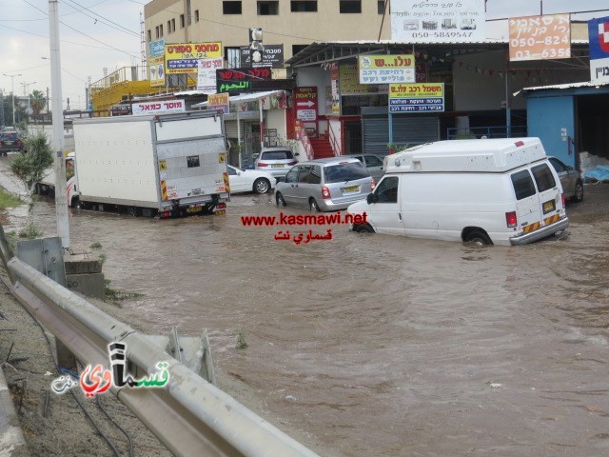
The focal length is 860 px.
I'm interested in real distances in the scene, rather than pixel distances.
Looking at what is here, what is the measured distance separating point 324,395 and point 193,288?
23.5ft

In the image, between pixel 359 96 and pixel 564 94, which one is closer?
pixel 564 94

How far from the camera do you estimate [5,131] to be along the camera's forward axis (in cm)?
7438

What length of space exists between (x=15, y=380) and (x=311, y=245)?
47.1 ft

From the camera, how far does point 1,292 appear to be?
984 centimetres

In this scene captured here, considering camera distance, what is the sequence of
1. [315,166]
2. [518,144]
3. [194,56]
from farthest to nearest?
[194,56], [315,166], [518,144]

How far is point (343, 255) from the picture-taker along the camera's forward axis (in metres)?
18.0

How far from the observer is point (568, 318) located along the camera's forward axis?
1145 cm

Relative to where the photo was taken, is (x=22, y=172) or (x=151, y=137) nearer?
(x=151, y=137)

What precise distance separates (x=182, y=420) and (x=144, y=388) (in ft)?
1.52

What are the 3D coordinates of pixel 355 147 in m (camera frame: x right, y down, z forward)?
(2.39, -3.81, 40.19)

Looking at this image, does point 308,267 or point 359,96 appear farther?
point 359,96

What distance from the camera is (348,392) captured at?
8375mm

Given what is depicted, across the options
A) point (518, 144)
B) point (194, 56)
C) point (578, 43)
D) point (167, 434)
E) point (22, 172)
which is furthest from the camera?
point (194, 56)

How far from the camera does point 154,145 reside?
84.3 feet

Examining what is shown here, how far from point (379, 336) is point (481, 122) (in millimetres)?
32227

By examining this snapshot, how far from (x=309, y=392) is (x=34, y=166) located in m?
23.9

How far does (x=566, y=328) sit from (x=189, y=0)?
62.9m

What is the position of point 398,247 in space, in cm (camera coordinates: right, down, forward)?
(196, 39, 1797)

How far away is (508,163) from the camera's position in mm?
15906

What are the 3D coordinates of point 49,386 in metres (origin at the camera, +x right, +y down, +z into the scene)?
(-1.81, 1.11, 6.07)

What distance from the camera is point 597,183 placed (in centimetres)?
2956

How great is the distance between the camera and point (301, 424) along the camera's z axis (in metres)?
7.54
